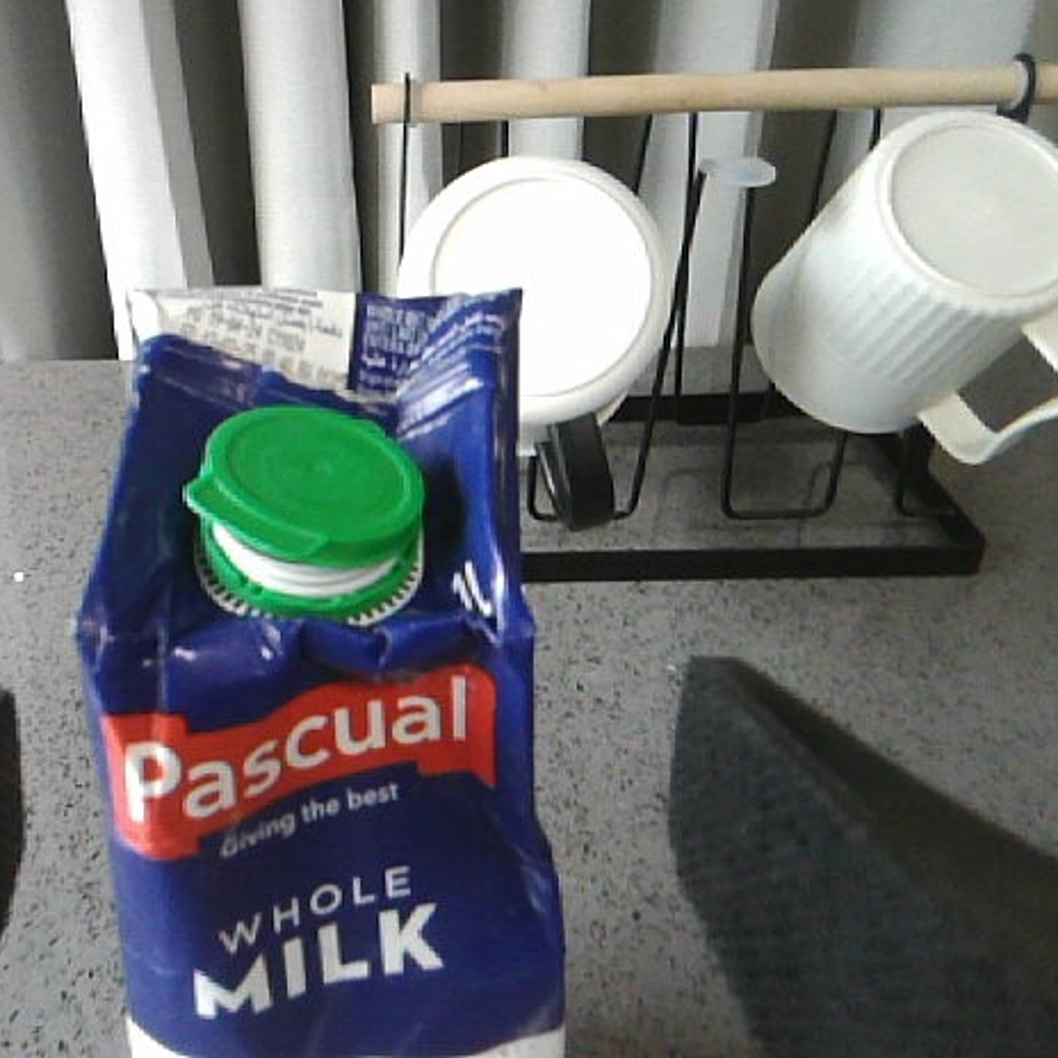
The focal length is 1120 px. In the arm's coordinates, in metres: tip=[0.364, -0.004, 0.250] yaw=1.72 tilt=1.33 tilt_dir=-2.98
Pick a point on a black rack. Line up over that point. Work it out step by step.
Black rack: at (924, 534)
Going straight down, the gripper lands: below the image
Error right in the image ≈ 0.217 m
Error up in the image ≈ 0.274 m
Image right, in the arm's axes = (cos(yaw), sin(yaw)) = (cos(1.72), sin(1.72)) = (-0.149, 0.989)
Image up, in the arm's axes = (-sin(yaw), cos(yaw)) = (-0.989, -0.149)
Move = error right × image right + error up × image up = 0.217 × (-0.149, 0.989) + 0.274 × (-0.989, -0.149) = (-0.303, 0.174) m
Target = tip + move = (0.364, -0.004) + (-0.303, 0.174) = (0.061, 0.170) m
Distance to move = √((-0.303)² + 0.174²) = 0.349 m
Lined up before moving (within 0.02 m)? 0.349 ≥ 0.02, so no
